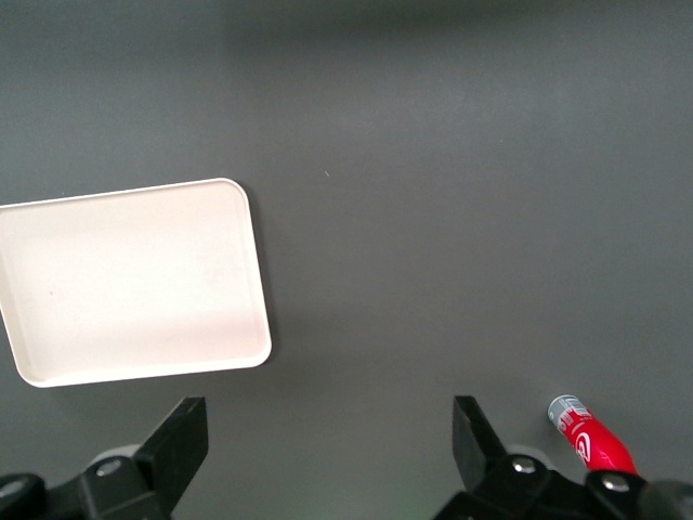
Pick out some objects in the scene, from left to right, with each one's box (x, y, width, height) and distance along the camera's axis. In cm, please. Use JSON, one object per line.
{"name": "white rectangular tray", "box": [0, 179, 271, 208], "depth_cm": 58.5}
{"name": "red bottle", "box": [548, 395, 90, 79], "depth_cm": 49.5}

